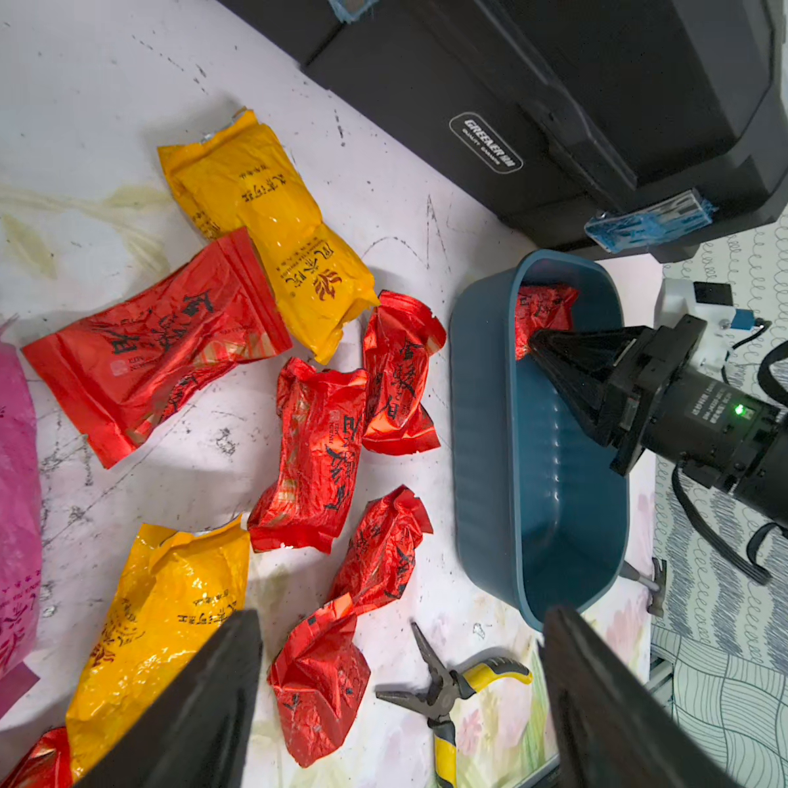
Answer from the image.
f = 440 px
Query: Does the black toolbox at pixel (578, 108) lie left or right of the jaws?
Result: right
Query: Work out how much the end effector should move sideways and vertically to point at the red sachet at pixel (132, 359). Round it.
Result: left by 11 centimeters, then up by 1 centimeter
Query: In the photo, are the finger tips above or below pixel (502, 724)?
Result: above
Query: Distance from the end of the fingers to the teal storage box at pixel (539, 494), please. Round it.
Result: around 34 centimeters
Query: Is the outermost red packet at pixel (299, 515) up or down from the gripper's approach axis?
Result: down
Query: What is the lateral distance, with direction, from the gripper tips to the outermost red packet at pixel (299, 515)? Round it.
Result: left by 5 centimeters
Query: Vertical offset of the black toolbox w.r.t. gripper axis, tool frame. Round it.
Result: up by 10 centimeters
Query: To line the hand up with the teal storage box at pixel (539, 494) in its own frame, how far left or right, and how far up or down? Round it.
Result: right by 13 centimeters, then down by 18 centimeters
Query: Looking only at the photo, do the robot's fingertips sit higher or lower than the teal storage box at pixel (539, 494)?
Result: lower
